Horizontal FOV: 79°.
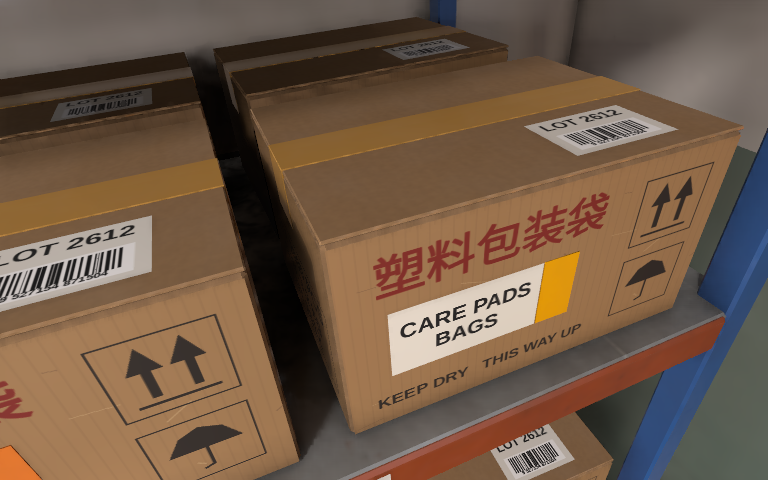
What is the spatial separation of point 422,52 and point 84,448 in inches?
19.78

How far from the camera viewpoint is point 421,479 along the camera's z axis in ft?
1.190

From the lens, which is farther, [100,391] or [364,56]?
[364,56]

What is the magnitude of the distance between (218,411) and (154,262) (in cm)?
10.1

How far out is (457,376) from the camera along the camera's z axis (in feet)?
1.197

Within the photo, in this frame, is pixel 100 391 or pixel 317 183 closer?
pixel 100 391

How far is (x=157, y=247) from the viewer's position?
0.842 ft

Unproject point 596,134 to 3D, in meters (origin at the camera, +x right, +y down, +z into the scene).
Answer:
(0.155, -0.077, 0.341)

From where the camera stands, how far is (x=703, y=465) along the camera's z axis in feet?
3.064

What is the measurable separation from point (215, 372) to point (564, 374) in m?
0.277

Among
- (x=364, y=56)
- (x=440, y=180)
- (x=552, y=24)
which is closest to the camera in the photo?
(x=440, y=180)

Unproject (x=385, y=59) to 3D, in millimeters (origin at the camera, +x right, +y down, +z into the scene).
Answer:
(2, -211, 548)

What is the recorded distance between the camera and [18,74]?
25.02 inches

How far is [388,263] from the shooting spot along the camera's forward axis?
0.276m

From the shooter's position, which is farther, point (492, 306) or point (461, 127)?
point (461, 127)

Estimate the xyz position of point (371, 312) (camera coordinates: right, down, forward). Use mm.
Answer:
(-8, 45, 292)

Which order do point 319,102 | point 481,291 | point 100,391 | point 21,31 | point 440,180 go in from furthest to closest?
point 21,31, point 319,102, point 481,291, point 440,180, point 100,391

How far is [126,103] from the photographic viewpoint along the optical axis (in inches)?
18.47

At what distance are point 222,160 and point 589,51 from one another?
28.56 inches

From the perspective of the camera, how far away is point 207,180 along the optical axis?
0.318m

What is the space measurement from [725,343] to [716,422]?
21.95 inches

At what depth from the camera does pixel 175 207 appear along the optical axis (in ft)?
0.957

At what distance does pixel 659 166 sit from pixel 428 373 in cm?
21.9
